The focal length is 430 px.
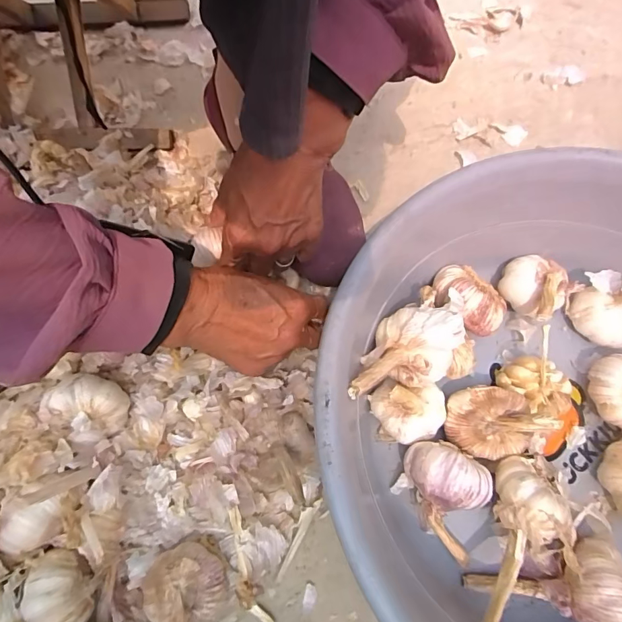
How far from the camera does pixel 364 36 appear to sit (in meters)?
0.254

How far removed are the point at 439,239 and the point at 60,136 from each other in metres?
0.426

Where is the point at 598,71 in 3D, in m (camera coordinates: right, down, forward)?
(0.356, -0.296, 0.527)

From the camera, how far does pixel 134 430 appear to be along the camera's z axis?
1.132 feet

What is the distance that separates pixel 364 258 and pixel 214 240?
0.141m

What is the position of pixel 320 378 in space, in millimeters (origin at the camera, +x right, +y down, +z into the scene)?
(6, 41, 261)

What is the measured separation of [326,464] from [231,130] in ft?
0.917

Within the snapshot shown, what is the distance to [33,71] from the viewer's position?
0.536 meters

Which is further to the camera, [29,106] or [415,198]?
[29,106]

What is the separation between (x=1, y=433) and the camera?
0.300m

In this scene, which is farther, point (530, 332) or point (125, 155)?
point (125, 155)

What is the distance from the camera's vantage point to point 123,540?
31.7 centimetres

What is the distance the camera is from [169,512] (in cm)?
33.3

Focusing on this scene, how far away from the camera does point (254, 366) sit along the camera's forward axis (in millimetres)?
333

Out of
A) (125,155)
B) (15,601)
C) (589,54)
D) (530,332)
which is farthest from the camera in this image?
(589,54)

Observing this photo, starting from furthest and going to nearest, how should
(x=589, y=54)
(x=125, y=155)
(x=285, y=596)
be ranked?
(x=589, y=54) > (x=125, y=155) > (x=285, y=596)

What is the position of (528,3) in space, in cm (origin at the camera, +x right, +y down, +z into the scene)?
(28.6, -40.4, 55.9)

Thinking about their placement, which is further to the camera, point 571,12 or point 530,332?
point 571,12

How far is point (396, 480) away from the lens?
0.340 metres

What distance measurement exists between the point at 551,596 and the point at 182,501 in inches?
10.72

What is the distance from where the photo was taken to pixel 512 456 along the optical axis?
33.3cm

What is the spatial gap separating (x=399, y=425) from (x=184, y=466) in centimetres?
17.3

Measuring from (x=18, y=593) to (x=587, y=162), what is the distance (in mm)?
497
